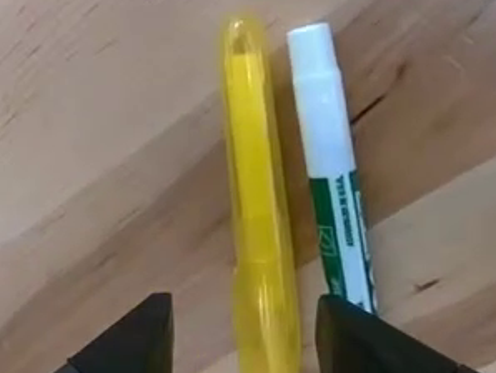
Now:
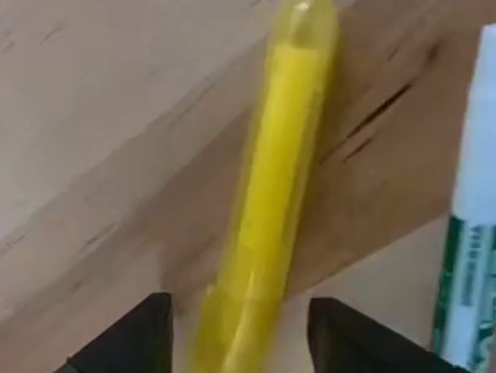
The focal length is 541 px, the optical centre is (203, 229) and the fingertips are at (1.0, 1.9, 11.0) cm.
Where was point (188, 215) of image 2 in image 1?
[203, 199]
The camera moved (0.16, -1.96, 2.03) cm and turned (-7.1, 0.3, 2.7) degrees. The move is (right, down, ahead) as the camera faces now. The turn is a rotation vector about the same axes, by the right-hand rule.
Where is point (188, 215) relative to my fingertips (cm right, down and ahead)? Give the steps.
Same point in image 1: (203, 199)
Lens distortion: small
Corrected for the turn = (203, 199) rotated by (7.1, -0.3, -2.7) degrees = (197, 131)
Disparity in y = 131 − 215 = -84 px
Pixels from centre = 131 − 229 = -98 px
Depth = (focal length × move down − pixels from centre × move ahead) / disparity = (541 × (-1.96) − (-98) × 2.03) / (-84) = (-1060.36 − (-198.94)) / (-84) = -861.42 / (-84) = 10.3 cm
Right of the camera = (x − centre x) × depth / focal length = (188 − 203) × 10.3 / 541 = -0.3 cm
Down from the camera = (y − centre y) × depth / focal length = (215 − 229) × 10.3 / 541 = -0.3 cm
Offset = (right, down, depth) − fingertips = (-0.3, -0.3, 10.3) − (1.0, 1.9, 11.0) = (-1.3, -2.2, -0.7) cm
Between the fingers? no
